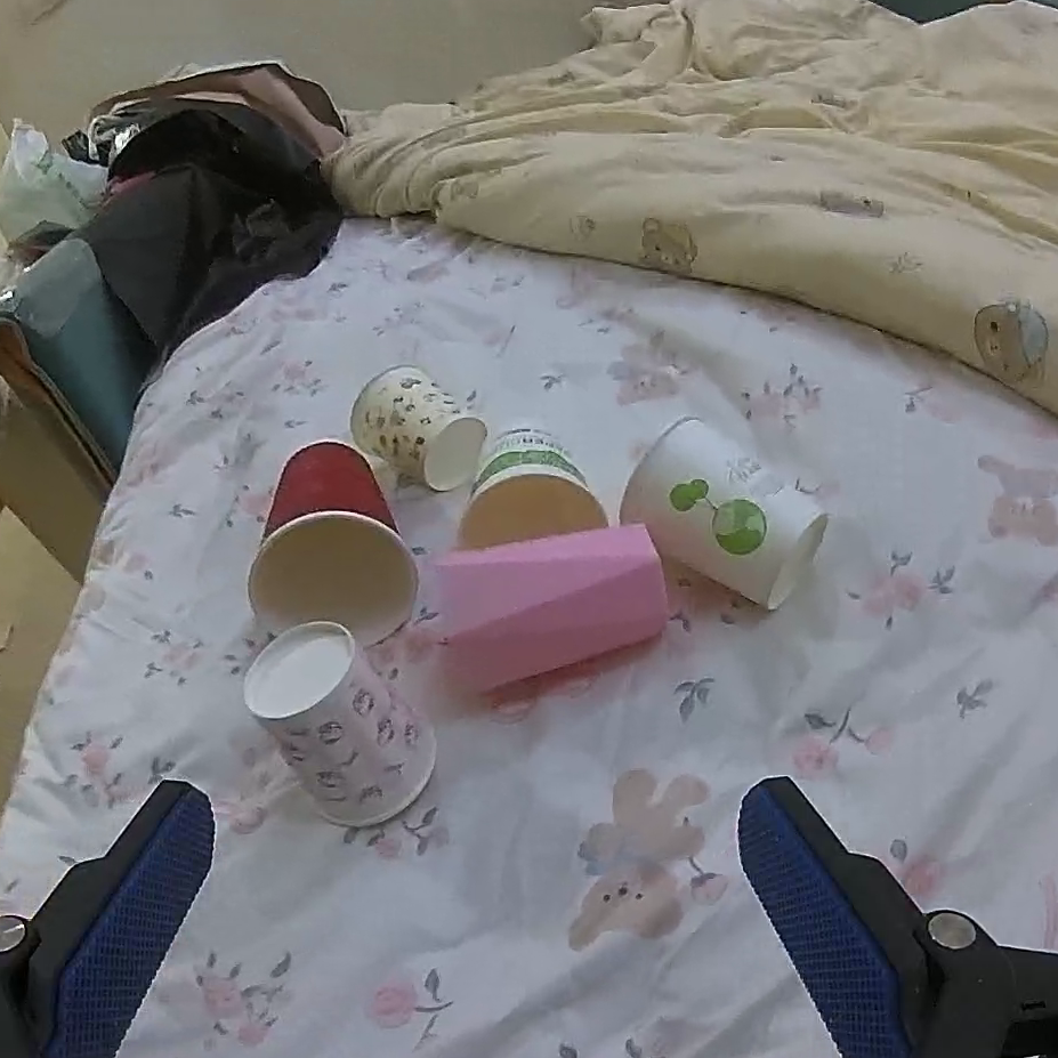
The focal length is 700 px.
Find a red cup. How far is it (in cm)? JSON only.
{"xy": [334, 558], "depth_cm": 35.2}
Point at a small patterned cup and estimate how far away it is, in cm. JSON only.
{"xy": [354, 743], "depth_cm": 28.0}
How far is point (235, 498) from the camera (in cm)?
51.4
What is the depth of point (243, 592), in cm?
44.1
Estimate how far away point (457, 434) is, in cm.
42.7
